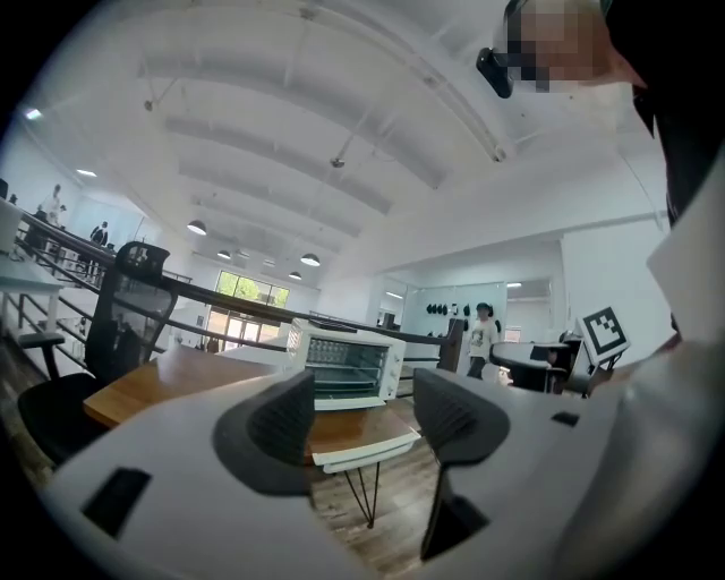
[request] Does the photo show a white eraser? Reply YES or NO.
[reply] NO.
